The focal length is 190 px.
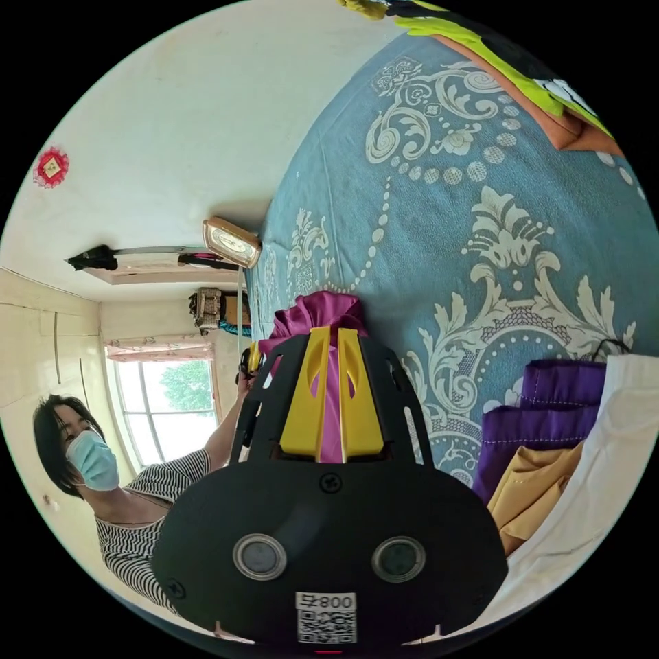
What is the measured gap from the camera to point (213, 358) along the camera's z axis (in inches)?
145.33

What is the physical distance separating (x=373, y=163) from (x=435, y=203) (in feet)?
0.57

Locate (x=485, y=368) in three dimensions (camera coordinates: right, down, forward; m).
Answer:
(0.149, 0.033, 0.150)

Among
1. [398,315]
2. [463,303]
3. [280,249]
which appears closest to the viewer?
[463,303]

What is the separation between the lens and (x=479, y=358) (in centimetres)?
15.6

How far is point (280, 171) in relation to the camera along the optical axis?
0.71 m

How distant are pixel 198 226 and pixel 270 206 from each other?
0.65 m

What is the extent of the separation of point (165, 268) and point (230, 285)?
45.92 inches

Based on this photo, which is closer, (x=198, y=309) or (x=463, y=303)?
(x=463, y=303)

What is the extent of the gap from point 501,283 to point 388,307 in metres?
0.16

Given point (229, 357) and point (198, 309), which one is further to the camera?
point (229, 357)

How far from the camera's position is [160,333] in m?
3.12

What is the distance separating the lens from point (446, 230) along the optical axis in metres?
0.18

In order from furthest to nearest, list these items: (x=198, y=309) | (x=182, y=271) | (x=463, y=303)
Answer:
(x=198, y=309), (x=182, y=271), (x=463, y=303)

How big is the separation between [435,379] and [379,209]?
26.5cm

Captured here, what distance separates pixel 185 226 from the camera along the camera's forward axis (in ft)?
3.44

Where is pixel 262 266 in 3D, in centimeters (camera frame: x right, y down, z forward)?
(-45.8, -45.3, 117.6)

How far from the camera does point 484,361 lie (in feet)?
0.50

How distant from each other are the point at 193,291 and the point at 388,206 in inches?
149.60

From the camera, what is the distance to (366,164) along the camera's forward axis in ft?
0.91

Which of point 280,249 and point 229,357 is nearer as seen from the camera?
point 280,249

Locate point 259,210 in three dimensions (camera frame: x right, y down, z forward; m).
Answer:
(-0.460, -0.791, 1.029)

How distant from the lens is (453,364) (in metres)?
0.18
